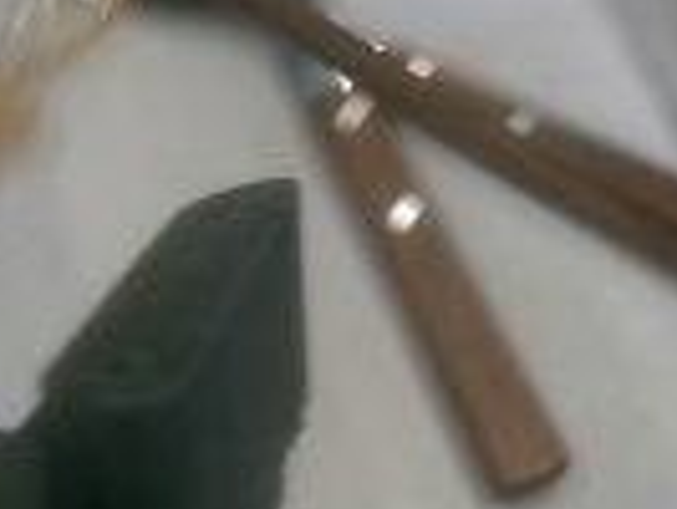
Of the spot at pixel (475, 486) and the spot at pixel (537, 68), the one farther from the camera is the spot at pixel (537, 68).
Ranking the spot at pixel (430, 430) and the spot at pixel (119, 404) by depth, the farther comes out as the spot at pixel (430, 430).
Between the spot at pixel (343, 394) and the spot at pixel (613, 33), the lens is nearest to the spot at pixel (343, 394).
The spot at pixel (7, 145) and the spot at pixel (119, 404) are 7.6 in apart.
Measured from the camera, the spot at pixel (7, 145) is 9.9 in away.
